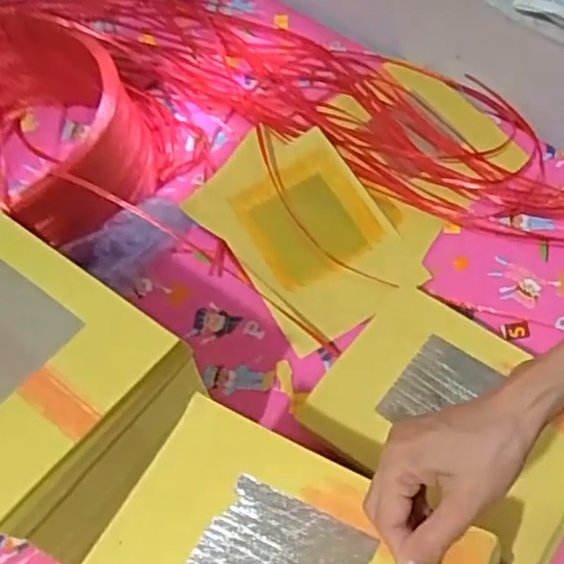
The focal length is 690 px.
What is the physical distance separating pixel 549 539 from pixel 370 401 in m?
0.186

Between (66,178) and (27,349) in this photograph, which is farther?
(66,178)

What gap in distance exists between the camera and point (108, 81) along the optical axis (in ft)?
2.577

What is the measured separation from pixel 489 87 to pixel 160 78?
1.327ft

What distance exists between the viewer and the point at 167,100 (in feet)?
2.952

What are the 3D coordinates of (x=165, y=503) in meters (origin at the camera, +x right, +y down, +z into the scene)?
(-0.072, 0.146, 0.479)

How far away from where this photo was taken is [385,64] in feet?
2.809

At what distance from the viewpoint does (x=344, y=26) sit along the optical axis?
933mm

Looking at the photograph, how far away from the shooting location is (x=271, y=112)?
864mm

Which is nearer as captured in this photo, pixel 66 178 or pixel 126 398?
pixel 126 398

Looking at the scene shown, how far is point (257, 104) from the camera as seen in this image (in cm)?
87.0

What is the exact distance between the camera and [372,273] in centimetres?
72.1

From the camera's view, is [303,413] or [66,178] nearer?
[303,413]

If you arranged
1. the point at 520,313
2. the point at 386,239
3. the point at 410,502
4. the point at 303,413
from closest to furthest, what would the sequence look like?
the point at 410,502 → the point at 303,413 → the point at 520,313 → the point at 386,239

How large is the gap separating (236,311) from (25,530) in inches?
12.01

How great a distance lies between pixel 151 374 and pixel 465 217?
1.231 feet

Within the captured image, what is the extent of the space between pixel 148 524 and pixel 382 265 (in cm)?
35.8

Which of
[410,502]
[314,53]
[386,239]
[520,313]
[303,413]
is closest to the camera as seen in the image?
[410,502]

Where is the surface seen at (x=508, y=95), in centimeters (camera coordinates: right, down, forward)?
(25.9, -21.4, 76.2)

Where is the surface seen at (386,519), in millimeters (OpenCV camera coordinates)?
(61, 136, 389)

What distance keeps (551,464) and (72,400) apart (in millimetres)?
353

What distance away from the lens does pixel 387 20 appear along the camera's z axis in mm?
850

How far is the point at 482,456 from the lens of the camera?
36.4cm
